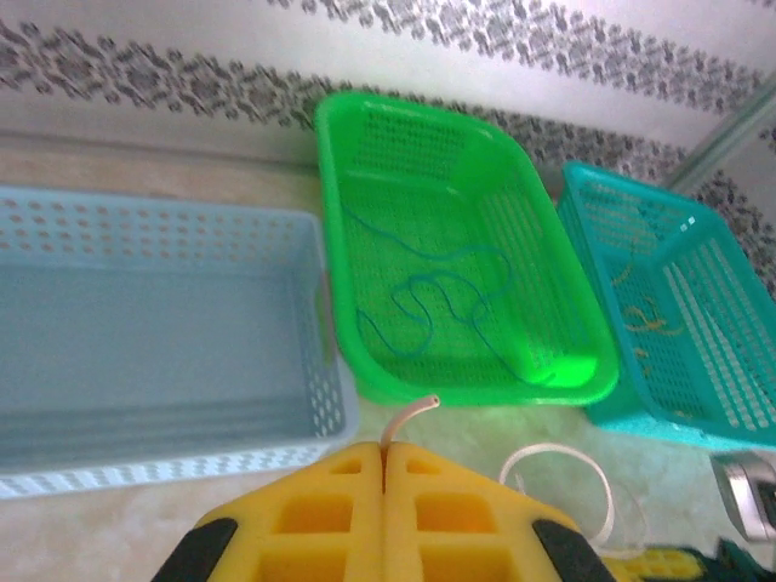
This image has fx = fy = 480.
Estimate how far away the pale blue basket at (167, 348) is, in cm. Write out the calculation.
True span ≈ 21.1 cm
Opposite edges: (178, 201), (178, 478)
Apparent span = 478 - 201 = 277 px
Depth = focal length * true span / apparent span = 480 * 21.1 / 277 = 36.6 cm
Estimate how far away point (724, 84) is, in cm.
66.2
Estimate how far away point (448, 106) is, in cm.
59.5
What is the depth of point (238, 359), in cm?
41.1
